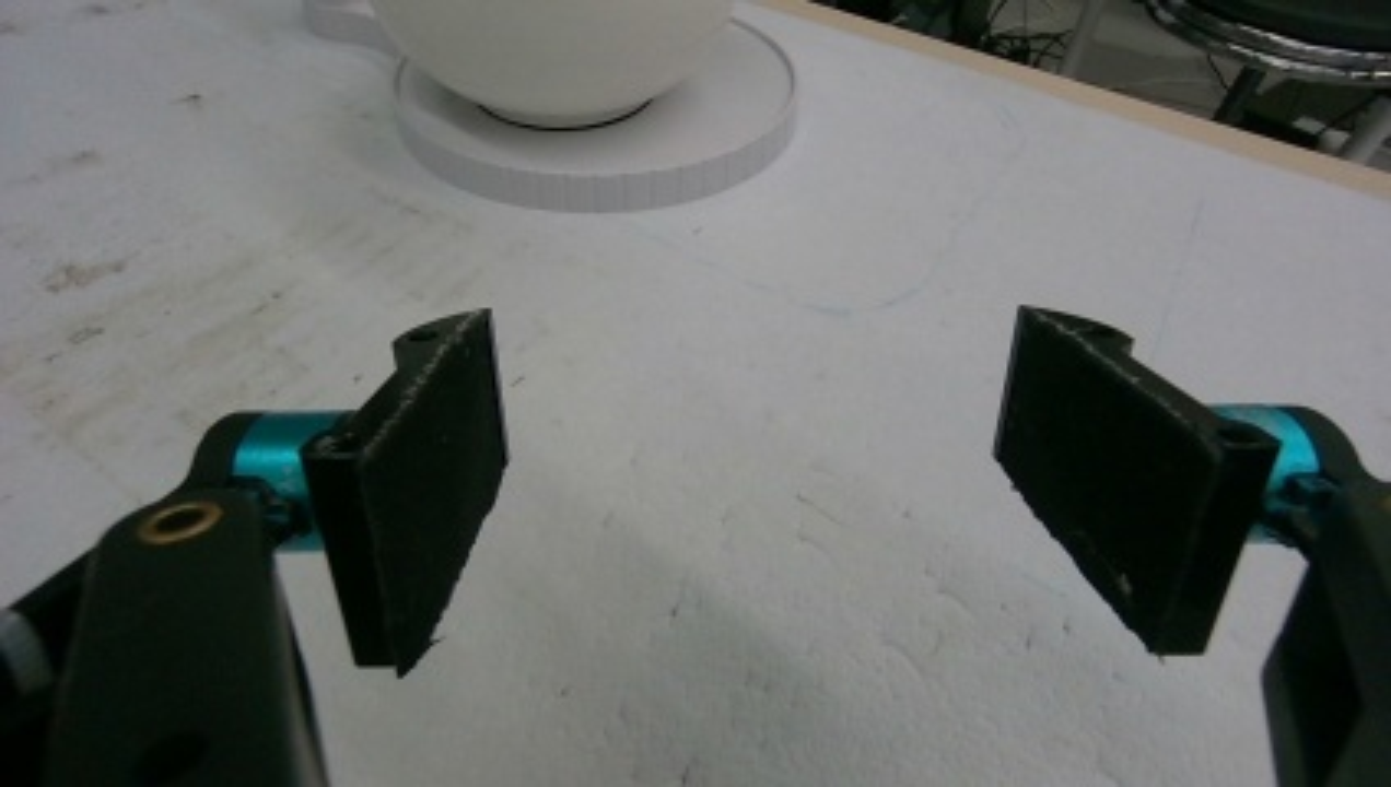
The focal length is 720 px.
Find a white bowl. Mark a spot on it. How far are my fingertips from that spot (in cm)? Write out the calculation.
Where the fingertips would meet: at (750, 434), depth ≈ 11.2 cm
White bowl: at (562, 60), depth ≈ 22.4 cm
Ahead = object depth - fingertip depth = 22.4 - 11.2 = 11.2 cm
Right of the fingertips ≈ -5.0 cm
Down from the fingertips ≈ -11.1 cm
Total distance = √(ahead² + right² + down²) = √(11.2² + (-5.0)² + (-11.1)²) = 16.5 cm
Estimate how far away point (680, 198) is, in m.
0.258
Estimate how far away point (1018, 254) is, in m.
0.249
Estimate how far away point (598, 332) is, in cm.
21.0
